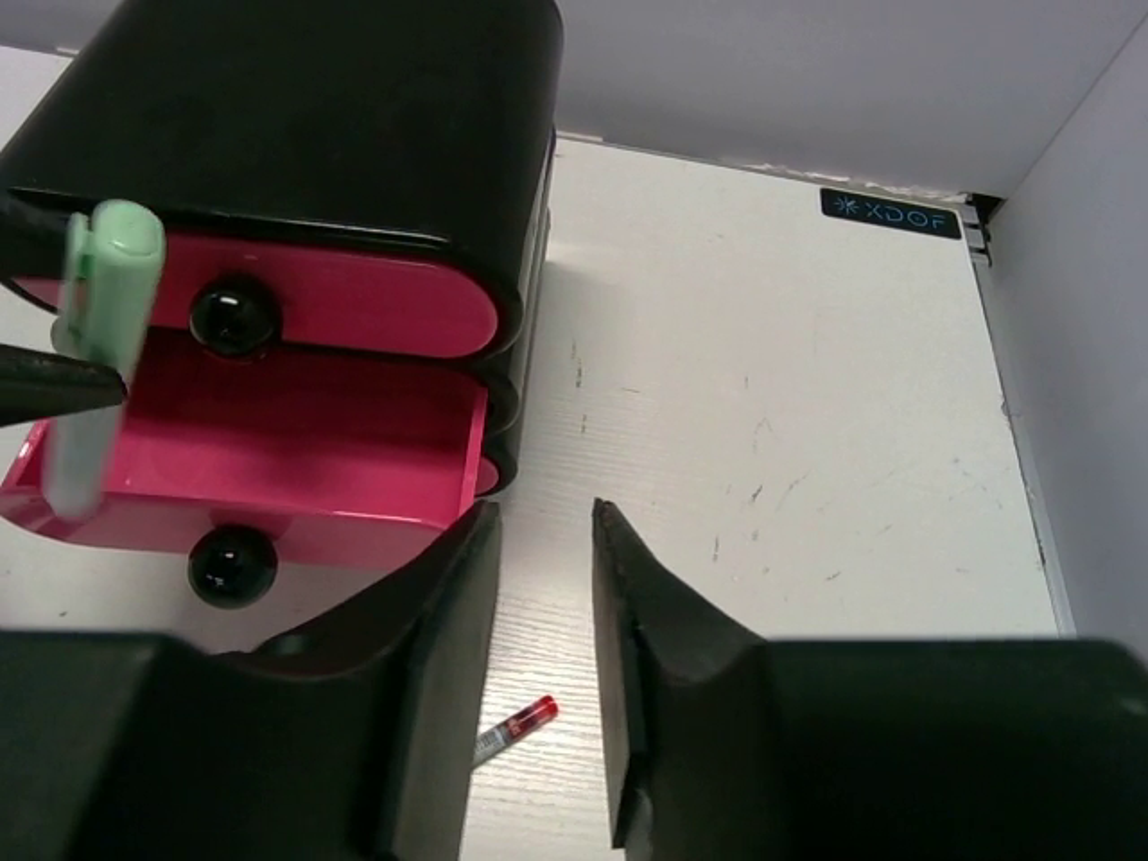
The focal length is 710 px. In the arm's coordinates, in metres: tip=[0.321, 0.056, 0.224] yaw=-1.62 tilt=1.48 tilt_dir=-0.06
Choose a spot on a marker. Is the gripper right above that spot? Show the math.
Marker: at (540, 713)
Spot straight below the gripper: (526, 727)
Gap right in the image ≈ 0.007 m
Gap up in the image ≈ 0.006 m
Image right, in the arm's axes = (cos(yaw), sin(yaw)) = (cos(-1.62), sin(-1.62)) = (-0.049, -0.999)
Image up, in the arm's axes = (-sin(yaw), cos(yaw)) = (0.999, -0.049)
Move = gap right * image right + gap up * image up = 0.007 * (-0.049, -0.999) + 0.006 * (0.999, -0.049) = (0.006, -0.007) m
Target = tip + move = (0.321, 0.056) + (0.006, -0.007) = (0.327, 0.049) m
Distance to move = sqrt(0.006^2 + (-0.007)^2) = 0.009 m
Lined up (within 0.02 m)? 0.009 < 0.02, so yes
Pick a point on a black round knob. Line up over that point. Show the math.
Black round knob: at (234, 564)
Spot straight below the gripper: (526, 727)
Gap right in the image ≈ -0.109 m
Gap up in the image ≈ 0.033 m
Image right, in the arm's axes = (cos(yaw), sin(yaw)) = (cos(-1.62), sin(-1.62)) = (-0.049, -0.999)
Image up, in the arm's axes = (-sin(yaw), cos(yaw)) = (0.999, -0.049)
Move = gap right * image right + gap up * image up = -0.109 * (-0.049, -0.999) + 0.033 * (0.999, -0.049) = (0.038, 0.107) m
Target = tip + move = (0.321, 0.056) + (0.038, 0.107) = (0.359, 0.163) m
Distance to move = sqrt(0.038^2 + 0.107^2) = 0.114 m
Lined up before moving (within 0.02 m)? 0.114 >= 0.02, so no
